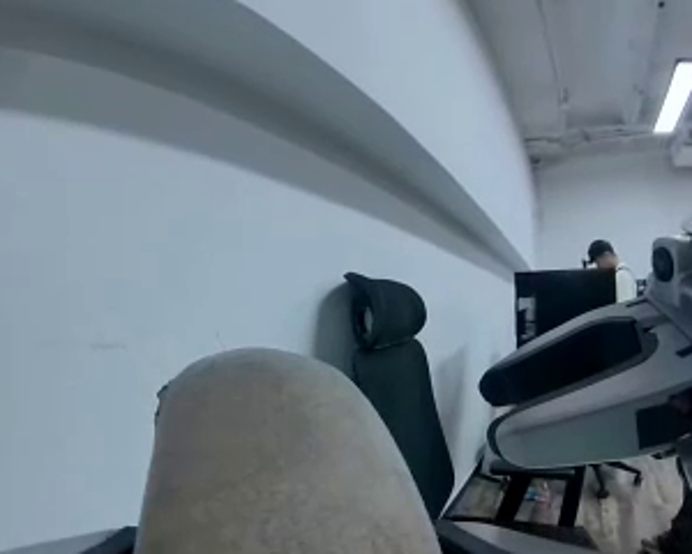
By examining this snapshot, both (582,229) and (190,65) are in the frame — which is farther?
(582,229)

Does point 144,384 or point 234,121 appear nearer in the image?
point 144,384

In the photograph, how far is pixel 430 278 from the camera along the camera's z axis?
51.08 inches

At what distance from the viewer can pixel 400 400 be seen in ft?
2.449

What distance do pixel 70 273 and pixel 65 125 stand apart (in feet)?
0.619

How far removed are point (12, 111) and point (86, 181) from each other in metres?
0.125

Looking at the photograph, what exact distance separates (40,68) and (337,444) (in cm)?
53.9

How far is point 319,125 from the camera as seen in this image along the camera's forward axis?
0.753 meters

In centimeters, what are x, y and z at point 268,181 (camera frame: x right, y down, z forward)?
(-13.8, -18.0, 64.2)

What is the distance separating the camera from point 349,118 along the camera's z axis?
736 mm

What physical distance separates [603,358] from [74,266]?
0.499 m

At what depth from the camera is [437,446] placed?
84.0 cm

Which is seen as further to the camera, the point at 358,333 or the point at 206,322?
the point at 358,333

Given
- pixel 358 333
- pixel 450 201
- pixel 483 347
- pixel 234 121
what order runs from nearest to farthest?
pixel 234 121
pixel 358 333
pixel 450 201
pixel 483 347

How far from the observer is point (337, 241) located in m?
0.816

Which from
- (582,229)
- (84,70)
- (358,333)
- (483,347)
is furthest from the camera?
(582,229)

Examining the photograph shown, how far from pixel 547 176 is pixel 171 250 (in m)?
5.083

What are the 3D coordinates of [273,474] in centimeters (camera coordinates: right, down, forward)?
(-1.5, 4.1, 6.5)

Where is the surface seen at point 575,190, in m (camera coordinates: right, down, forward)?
(2.892, -1.179, 4.221)

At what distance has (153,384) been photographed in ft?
1.342

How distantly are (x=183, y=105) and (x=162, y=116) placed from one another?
47mm

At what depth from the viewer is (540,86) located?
9.738 ft

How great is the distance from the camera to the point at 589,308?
1056mm
